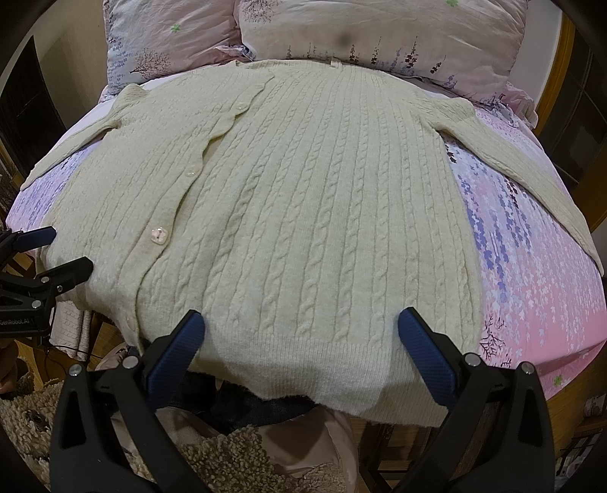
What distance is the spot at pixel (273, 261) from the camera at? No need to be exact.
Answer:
It's about 12 cm away.
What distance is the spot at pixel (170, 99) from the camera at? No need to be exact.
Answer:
It's about 26 cm away.
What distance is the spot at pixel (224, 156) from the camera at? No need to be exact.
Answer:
It's about 17 cm away.
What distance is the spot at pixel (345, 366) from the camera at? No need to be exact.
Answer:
It's about 10 cm away.
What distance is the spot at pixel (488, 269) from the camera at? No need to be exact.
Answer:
It's about 13 cm away.
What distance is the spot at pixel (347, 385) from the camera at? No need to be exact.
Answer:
It's about 9 cm away.
